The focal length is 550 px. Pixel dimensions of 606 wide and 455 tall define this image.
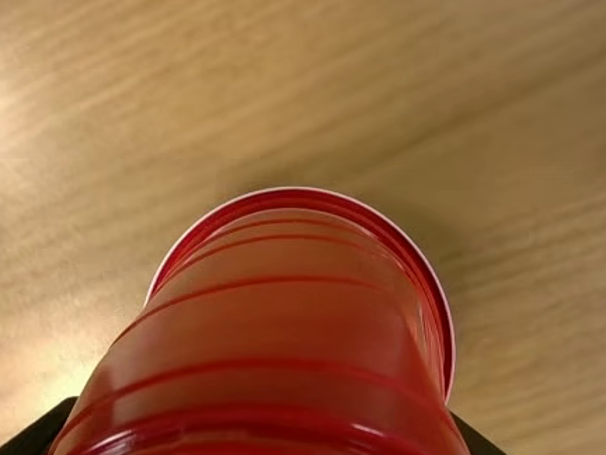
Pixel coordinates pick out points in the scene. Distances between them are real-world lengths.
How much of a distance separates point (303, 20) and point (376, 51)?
27 millimetres

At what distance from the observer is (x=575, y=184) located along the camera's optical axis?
0.620 ft

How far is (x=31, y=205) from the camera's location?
191 mm

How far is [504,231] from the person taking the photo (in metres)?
0.191

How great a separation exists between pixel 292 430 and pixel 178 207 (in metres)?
0.147

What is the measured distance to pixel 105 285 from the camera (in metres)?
0.194

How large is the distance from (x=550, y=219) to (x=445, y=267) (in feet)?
0.124

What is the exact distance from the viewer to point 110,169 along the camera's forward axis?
190 millimetres

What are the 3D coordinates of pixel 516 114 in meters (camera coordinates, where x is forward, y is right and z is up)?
(0.187, 0.070, 0.037)

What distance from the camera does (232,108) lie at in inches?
7.38

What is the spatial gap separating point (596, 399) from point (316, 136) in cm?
13.2

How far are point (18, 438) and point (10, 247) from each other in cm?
14.2

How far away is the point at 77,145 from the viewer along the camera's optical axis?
0.189m

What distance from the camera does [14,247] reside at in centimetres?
19.3

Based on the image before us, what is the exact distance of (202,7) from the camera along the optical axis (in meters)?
0.184

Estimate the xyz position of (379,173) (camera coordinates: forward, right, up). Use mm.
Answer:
(189, 25, 18)

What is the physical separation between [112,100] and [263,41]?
57 mm

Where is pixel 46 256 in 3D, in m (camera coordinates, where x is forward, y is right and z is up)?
(0.193, -0.095, -0.011)
